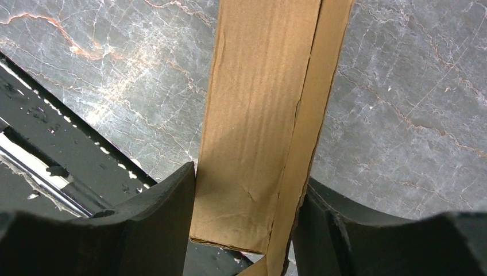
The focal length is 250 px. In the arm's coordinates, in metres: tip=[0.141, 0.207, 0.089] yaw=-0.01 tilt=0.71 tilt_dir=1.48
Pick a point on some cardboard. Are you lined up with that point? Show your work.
Cardboard: pixel (279, 35)
Spot straight below the gripper: (239, 166)
Error right in the picture ≈ 0.019 m
Error up in the picture ≈ 0.071 m
Picture right, in the arm's axes = (cos(yaw), sin(yaw)) = (cos(-0.01), sin(-0.01)) = (1.000, -0.010)
Picture up, in the arm's axes = (-sin(yaw), cos(yaw)) = (0.010, 1.000)
Move = error right × picture right + error up × picture up = 0.019 × (1.000, -0.010) + 0.071 × (0.010, 1.000) = (0.020, 0.071) m
Target = tip + move = (0.141, 0.207) + (0.020, 0.071) = (0.161, 0.278) m
Distance to move = √(0.020² + 0.071²) = 0.074 m
Lined up (within 0.02 m)? 0.074 ≥ 0.02, so no
